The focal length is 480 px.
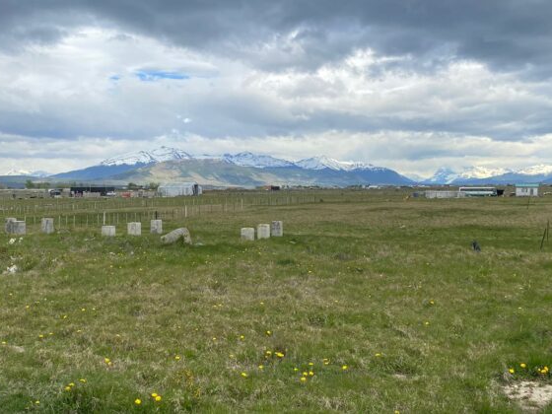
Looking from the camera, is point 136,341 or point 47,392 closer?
point 47,392

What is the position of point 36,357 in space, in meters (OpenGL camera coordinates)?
(-5.83, -3.68, -11.20)

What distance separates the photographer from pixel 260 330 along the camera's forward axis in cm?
1477

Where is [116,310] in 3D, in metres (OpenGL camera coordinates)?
(-5.61, -3.67, -16.40)

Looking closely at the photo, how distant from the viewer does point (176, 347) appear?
41.8 ft

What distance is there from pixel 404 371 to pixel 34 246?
24.7 m

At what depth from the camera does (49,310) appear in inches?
632

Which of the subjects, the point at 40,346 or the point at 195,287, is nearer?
the point at 40,346

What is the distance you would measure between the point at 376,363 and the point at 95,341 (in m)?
7.58

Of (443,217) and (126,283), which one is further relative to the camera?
(443,217)

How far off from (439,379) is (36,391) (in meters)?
8.62

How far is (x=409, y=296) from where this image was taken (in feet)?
65.0

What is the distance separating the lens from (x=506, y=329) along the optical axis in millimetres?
15462

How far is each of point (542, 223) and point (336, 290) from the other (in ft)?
130

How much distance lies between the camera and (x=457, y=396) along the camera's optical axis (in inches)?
404

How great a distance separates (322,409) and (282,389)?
1.24 metres

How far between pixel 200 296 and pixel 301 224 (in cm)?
3729

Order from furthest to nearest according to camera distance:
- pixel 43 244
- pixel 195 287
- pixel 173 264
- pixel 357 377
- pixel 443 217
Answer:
pixel 443 217, pixel 43 244, pixel 173 264, pixel 195 287, pixel 357 377

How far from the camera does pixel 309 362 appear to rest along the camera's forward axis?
12.1 meters

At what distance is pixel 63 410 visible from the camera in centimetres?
826

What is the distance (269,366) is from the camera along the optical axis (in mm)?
11620

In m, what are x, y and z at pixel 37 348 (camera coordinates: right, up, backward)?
(-6.27, -3.74, -12.09)

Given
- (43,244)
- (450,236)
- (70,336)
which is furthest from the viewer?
(450,236)
